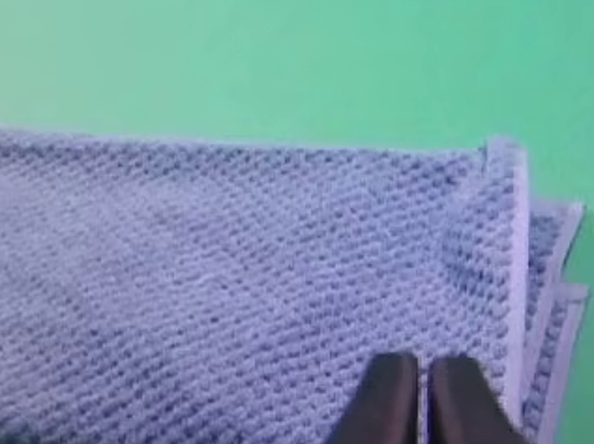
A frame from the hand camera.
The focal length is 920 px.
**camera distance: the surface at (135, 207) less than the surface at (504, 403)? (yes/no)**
No

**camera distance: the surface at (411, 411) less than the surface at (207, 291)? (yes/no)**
Yes

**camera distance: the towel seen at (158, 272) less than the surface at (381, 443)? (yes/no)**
No

